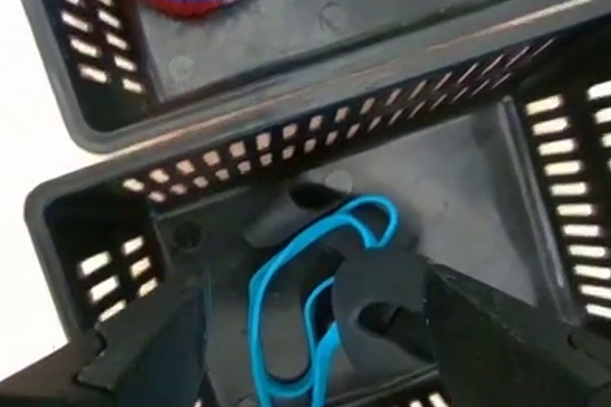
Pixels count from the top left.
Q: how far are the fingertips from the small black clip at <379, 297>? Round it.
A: 4 cm in a straight line.
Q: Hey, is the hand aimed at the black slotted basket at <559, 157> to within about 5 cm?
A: Nope.
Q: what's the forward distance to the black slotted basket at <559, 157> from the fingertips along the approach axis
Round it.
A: Roughly 6 cm ahead of the tips.
